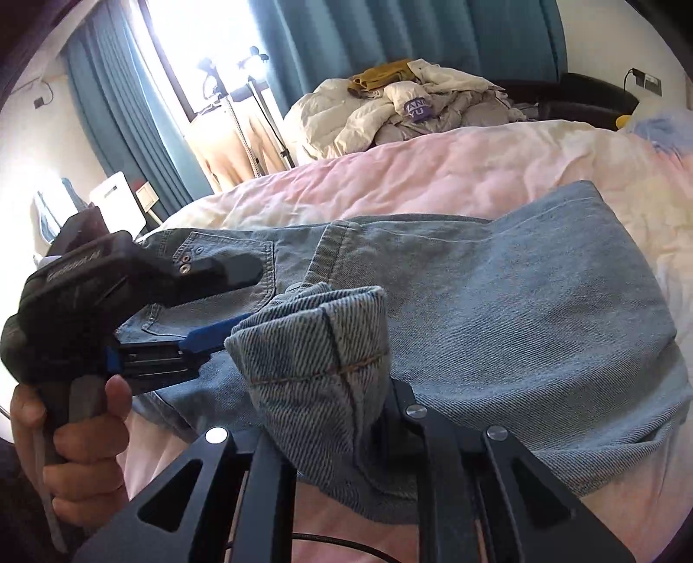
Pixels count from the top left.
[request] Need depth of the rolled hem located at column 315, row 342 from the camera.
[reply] 66 millimeters
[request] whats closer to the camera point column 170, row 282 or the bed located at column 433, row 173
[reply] Point column 170, row 282
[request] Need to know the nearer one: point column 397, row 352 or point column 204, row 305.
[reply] Point column 397, row 352
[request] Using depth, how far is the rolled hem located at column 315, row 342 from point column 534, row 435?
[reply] 118 millimeters
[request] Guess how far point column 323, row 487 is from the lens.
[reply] 67 millimeters
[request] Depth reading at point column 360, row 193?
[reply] 348 millimeters
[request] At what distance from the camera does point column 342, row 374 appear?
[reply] 69 millimeters
